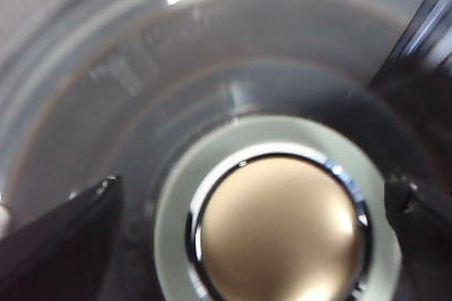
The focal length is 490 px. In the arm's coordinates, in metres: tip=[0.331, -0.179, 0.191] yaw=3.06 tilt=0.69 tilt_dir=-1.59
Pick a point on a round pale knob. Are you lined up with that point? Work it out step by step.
Round pale knob: at (280, 242)
Spot straight below the gripper: (255, 188)
Error right in the picture ≈ 0.007 m
Error up in the picture ≈ -0.014 m
Picture right, in the arm's axes = (cos(yaw), sin(yaw)) = (cos(3.06), sin(3.06)) = (-0.997, 0.082)
Picture up, in the arm's axes = (-sin(yaw), cos(yaw)) = (-0.082, -0.997)
Move = error right × picture right + error up × picture up = 0.007 × (-0.997, 0.082) + (-0.014) × (-0.082, -0.997) = (-0.006, 0.015) m
Goal = tip + move = (0.331, -0.179) + (-0.006, 0.015) = (0.325, -0.164) m
Distance to move = √((-0.006)² + 0.015²) = 0.016 m
Lined up (within 0.02 m)? 0.016 < 0.02, so yes
